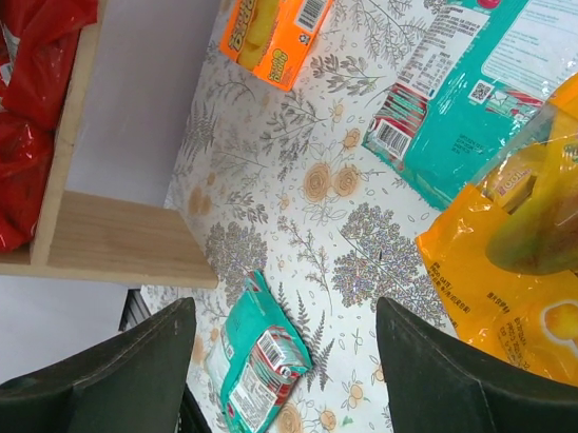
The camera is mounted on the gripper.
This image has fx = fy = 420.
**What left-right shift would put the TCP in line with the red bag at pixel (0, 154) in millimeters? A rough figure will do.**
left: 240 mm

**Determine how far the end effector tips are from the orange packet at pixel (272, 30). Give it in millimeters. A rough figure will do.**
374 mm

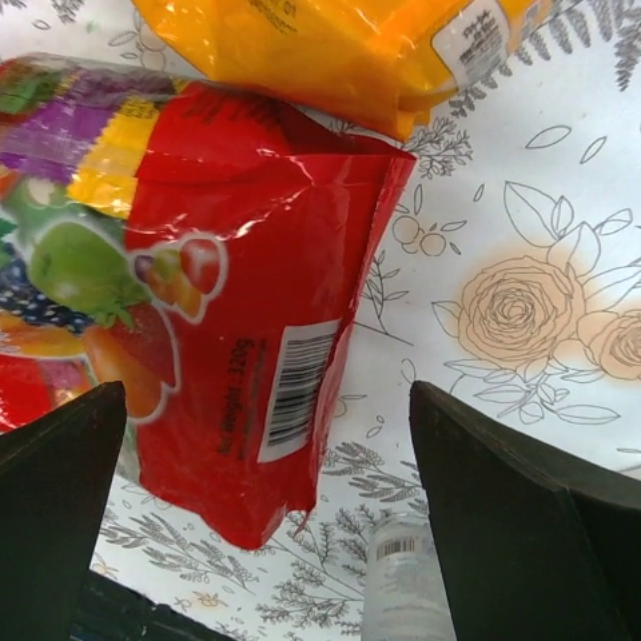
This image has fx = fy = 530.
**What left-right shift would put the TCP in line with the red candy bag at pixel (164, 234) in millimeters? A rough figure will do.**
left: 25 mm

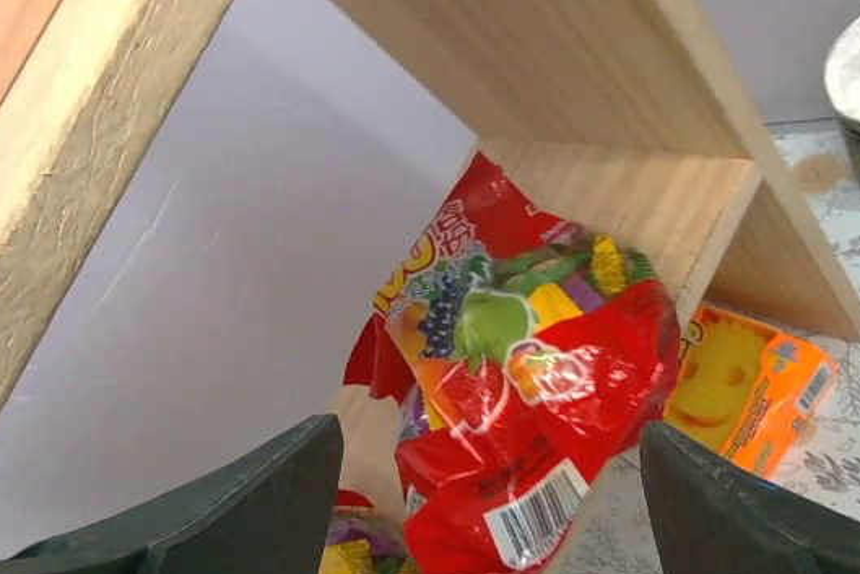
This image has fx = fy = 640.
**What left-right shift would put the TCP in line with the red candy bag at pixel (524, 334) in millimeters? A rough figure will do.**
right: 12 mm

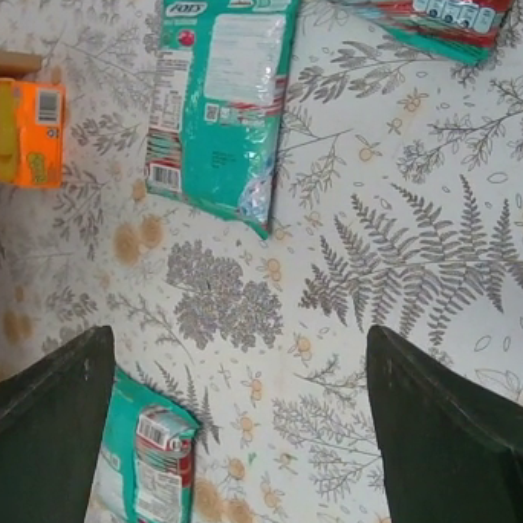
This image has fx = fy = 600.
**What left-right shift would put the TCP in line with the teal candy bag at pixel (228, 26) in millimeters? A rough figure will do.**
left: 10 mm

